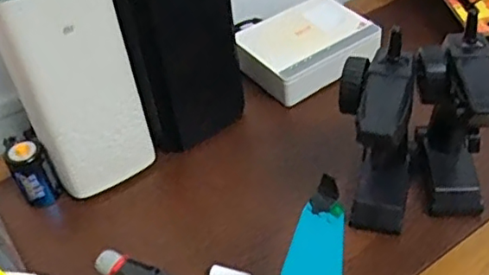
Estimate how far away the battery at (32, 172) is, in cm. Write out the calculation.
Opposite edges: (14, 137), (46, 206)
True size ≈ 6.9 cm
Size in the image = √((46 - 14)² + (206 - 137)²) = 76 px
Focal length ≈ 600 px
Distance from the camera = focal length · true size / size in the image = 600 · 6.9 / 76 = 54.5 cm
